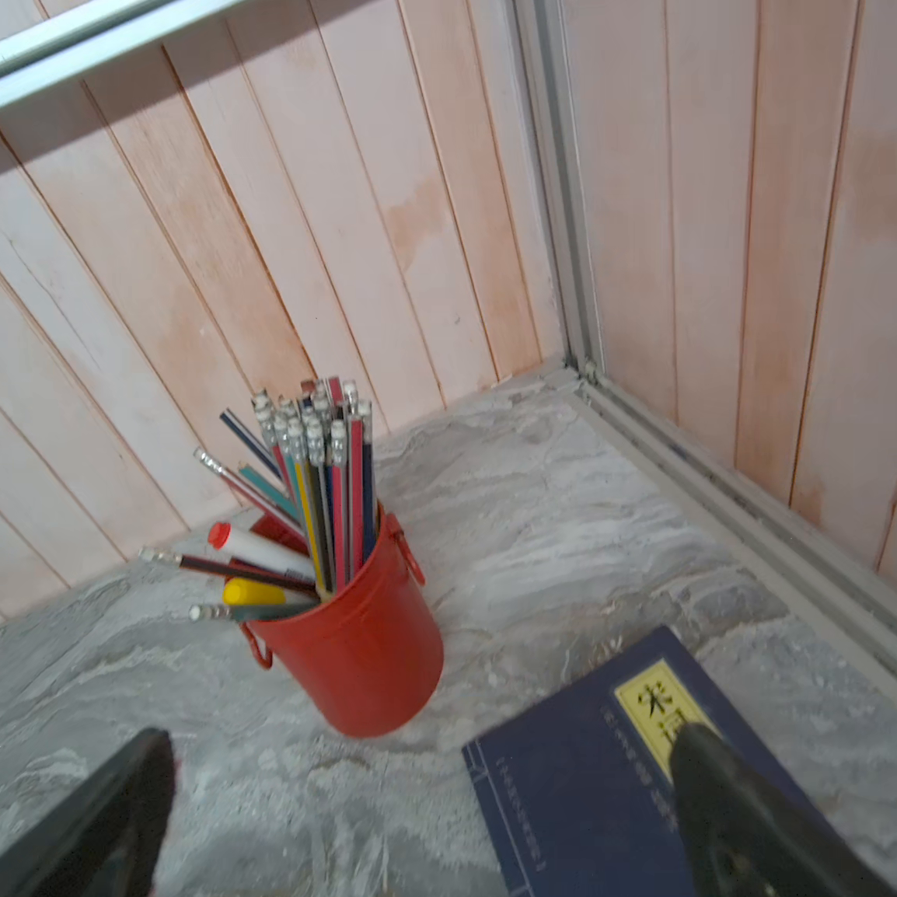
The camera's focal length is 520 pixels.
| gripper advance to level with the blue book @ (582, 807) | 9.2 cm |
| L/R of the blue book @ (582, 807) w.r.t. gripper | right |
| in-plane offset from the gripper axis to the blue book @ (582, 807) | right: 7.4 cm; down: 16.2 cm |
